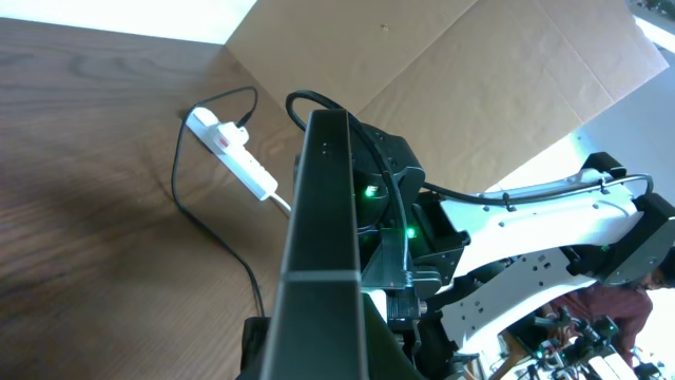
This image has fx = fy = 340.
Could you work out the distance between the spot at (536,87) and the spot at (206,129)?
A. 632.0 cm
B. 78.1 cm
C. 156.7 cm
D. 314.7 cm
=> B. 78.1 cm
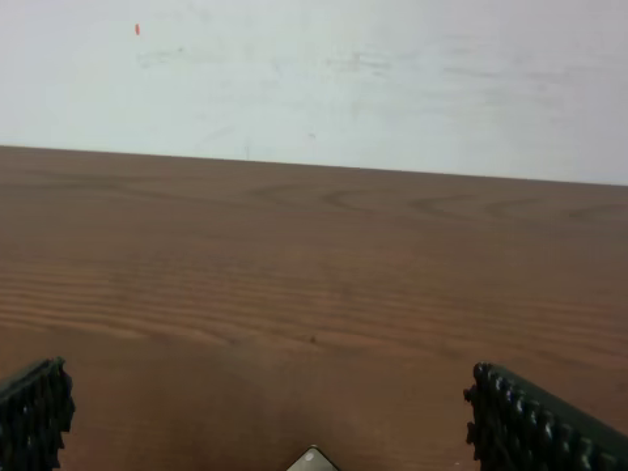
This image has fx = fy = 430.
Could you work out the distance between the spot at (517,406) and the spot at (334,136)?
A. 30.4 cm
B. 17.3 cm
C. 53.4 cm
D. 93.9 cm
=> C. 53.4 cm
